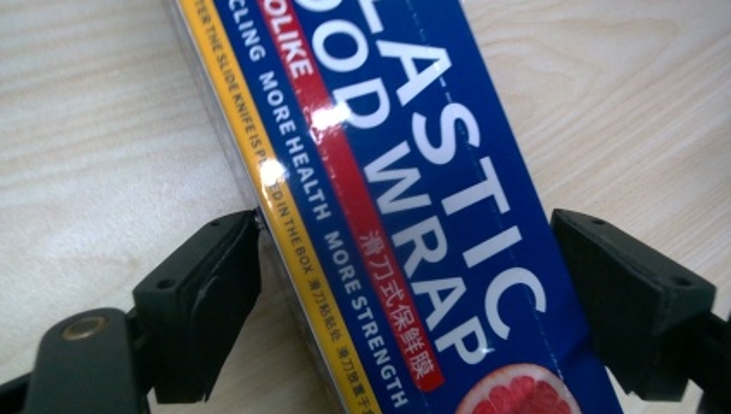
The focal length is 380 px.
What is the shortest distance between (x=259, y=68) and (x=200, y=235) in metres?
0.037

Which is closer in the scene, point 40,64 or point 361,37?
point 361,37

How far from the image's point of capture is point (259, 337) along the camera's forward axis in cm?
11.0

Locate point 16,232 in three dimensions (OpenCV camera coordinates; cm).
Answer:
(-9.0, 0.6, 9.6)

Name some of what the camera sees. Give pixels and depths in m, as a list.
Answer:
- box (414, 214): 0.069 m

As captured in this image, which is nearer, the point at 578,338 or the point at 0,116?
the point at 578,338

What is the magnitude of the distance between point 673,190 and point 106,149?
0.217m

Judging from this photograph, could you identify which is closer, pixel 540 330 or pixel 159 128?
pixel 540 330

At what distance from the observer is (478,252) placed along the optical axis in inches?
2.83

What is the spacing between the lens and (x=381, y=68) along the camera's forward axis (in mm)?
71

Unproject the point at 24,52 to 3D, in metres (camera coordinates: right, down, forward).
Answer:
(-0.091, -0.041, 0.099)

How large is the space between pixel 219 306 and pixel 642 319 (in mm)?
75

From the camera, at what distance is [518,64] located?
0.477 feet

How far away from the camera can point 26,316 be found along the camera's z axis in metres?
0.095

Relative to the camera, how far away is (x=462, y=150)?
73 mm

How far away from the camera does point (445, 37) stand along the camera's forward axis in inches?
2.95

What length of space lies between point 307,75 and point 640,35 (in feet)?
0.574

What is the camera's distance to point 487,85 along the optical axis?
0.076 meters
